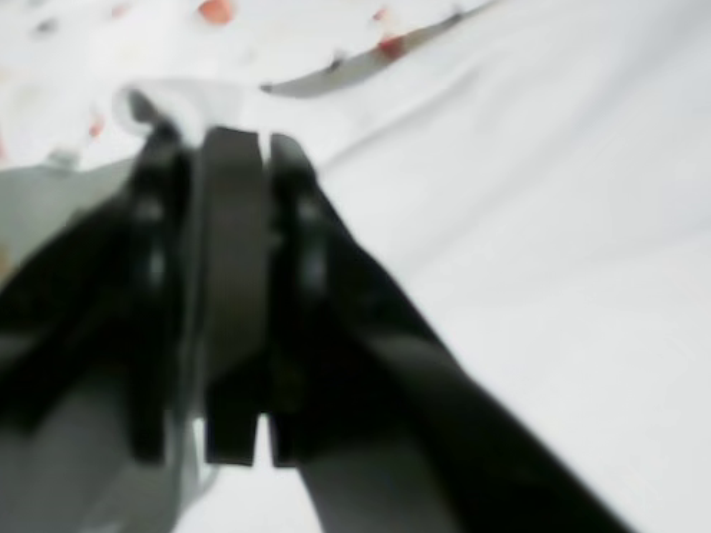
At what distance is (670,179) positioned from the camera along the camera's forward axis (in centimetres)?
29.3

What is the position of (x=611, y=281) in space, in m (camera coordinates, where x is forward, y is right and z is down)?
(0.278, 0.083, 0.005)

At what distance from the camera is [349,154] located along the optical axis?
263 millimetres

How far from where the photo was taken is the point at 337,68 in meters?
0.269

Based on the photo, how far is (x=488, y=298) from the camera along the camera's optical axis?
0.869 feet

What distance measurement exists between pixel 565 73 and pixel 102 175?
0.167 metres

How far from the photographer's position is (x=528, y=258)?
0.272 m

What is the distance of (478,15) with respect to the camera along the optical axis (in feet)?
0.946

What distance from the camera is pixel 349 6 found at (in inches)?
10.86

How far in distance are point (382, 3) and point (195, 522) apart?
18.5cm

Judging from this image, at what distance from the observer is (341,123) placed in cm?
26.4

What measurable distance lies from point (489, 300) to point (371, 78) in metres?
0.085

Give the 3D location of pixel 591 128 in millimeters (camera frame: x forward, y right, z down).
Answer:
(289, 80, -49)

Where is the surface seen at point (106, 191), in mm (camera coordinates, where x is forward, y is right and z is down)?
(238, -79, -24)

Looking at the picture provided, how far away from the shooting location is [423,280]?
10.26 inches

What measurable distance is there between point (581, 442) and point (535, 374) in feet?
0.081
